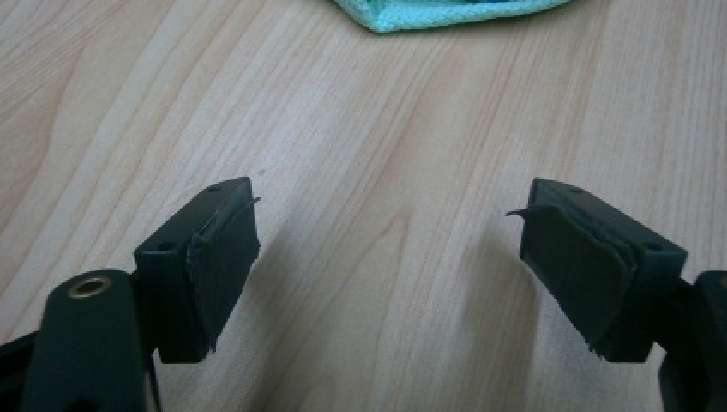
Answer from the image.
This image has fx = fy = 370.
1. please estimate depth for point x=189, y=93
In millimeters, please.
131
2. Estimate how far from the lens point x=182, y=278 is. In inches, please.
2.5
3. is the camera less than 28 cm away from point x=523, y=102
Yes.
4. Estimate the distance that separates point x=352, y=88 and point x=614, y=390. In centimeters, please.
11.8
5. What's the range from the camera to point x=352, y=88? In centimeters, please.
13.2
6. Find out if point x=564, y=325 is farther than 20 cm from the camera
No.
